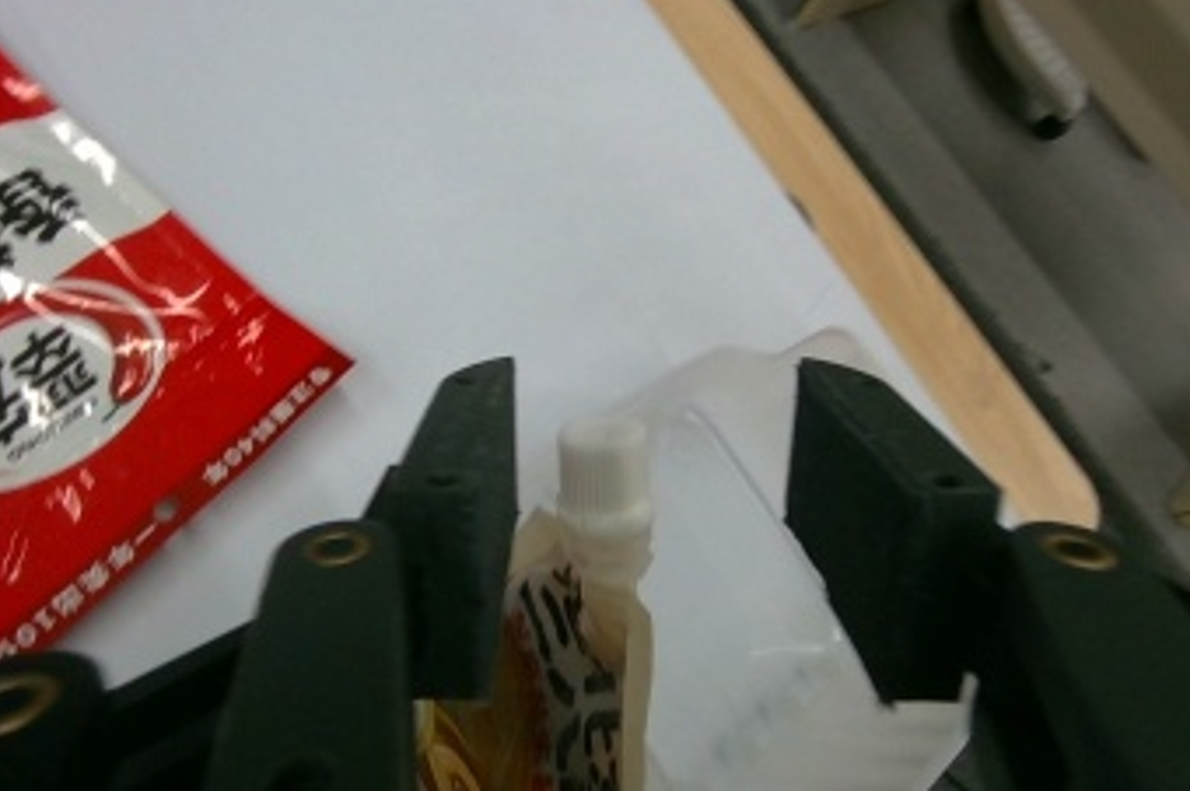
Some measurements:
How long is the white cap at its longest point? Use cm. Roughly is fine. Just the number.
3
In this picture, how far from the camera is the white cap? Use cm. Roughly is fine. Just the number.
14
